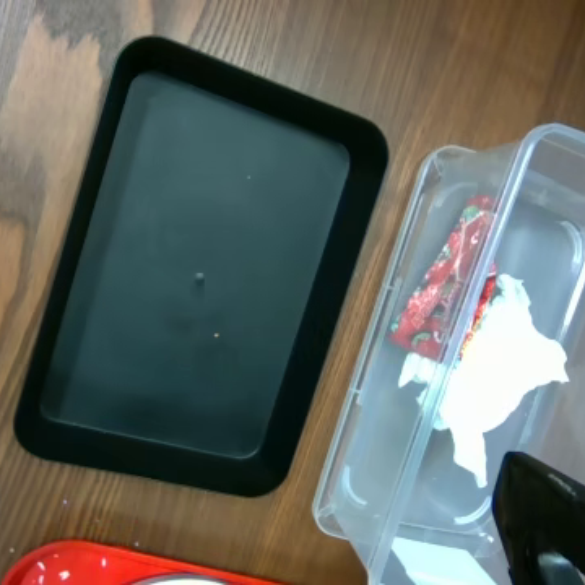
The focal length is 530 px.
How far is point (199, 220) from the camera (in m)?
0.369
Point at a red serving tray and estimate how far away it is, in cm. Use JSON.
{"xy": [70, 561], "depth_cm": 37.1}
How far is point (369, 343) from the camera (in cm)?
41.2
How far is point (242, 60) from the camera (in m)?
0.361
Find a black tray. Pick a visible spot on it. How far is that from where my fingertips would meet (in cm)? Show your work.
Where the fingertips would meet: at (239, 480), depth: about 9.5 cm
Black tray: at (233, 176), depth: about 37.0 cm
Ahead = object depth - fingertip depth = 37.0 - 9.5 = 27.5 cm
Right of the fingertips: about -0.7 cm
Down from the fingertips: about -11.6 cm
Straight-line distance = sqrt(ahead^2 + right^2 + down^2) = sqrt(27.5^2 + (-0.7)^2 + (-11.6)^2) = 29.9 cm
